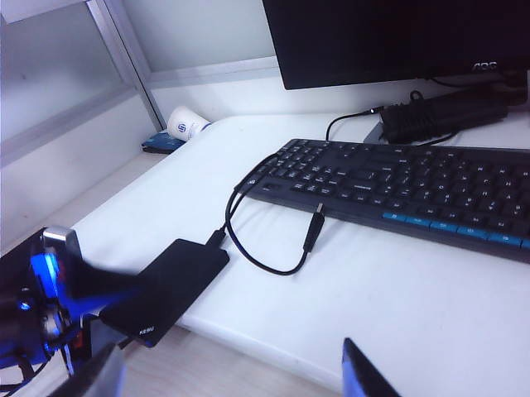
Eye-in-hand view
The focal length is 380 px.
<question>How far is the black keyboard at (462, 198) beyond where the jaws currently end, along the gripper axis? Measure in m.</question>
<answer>0.239 metres</answer>
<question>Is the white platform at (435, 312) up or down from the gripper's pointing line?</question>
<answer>down</answer>
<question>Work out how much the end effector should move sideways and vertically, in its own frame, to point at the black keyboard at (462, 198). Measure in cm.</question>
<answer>18.2 centimetres right, 10.1 centimetres down</answer>
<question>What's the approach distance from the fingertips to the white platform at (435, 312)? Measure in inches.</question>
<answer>5.5 inches</answer>
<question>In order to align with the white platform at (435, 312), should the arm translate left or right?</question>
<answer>right</answer>
